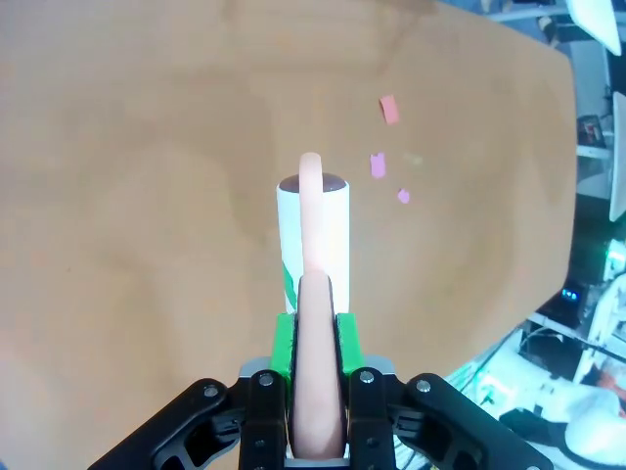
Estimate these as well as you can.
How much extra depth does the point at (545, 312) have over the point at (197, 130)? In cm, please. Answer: 173.4cm
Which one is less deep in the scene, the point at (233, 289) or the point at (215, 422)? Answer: the point at (215, 422)
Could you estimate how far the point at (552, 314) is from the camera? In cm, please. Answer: 200.3cm
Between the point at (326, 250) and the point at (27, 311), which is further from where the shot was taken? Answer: the point at (27, 311)
